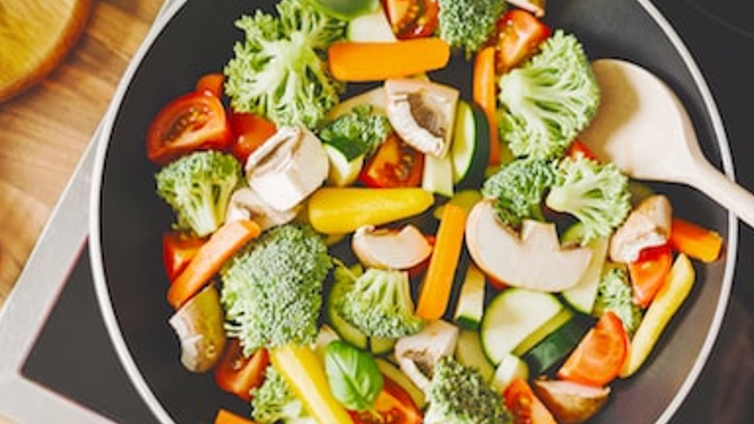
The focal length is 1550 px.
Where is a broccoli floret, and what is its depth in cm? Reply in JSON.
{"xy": [285, 63], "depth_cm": 66.6}
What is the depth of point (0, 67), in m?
0.692
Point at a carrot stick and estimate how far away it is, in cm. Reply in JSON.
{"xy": [385, 59], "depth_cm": 68.1}
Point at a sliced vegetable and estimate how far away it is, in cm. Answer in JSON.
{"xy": [364, 207], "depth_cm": 67.8}
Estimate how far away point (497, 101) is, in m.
0.701
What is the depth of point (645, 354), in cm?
67.7
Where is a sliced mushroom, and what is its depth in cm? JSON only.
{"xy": [523, 252], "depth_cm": 67.2}
